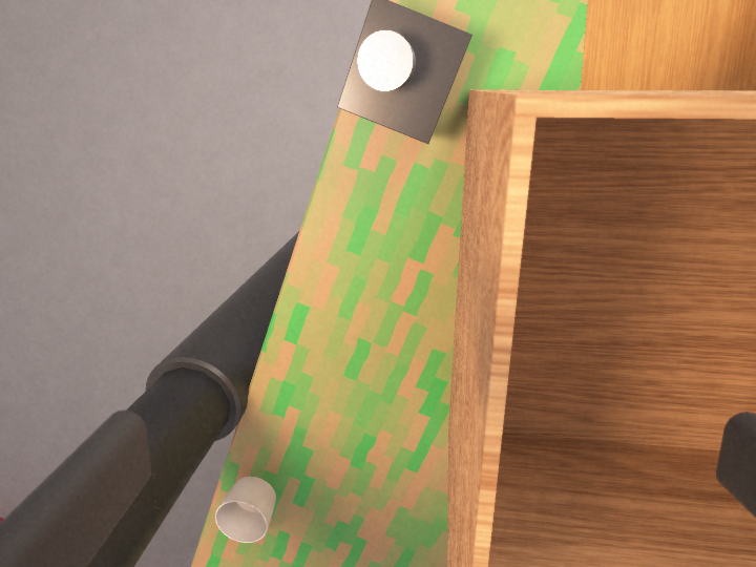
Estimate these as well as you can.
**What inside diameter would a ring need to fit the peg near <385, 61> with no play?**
around 31 mm

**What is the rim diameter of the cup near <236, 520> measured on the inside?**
around 49 mm

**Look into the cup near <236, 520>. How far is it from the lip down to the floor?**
around 33 mm

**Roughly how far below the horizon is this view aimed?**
around 68 degrees

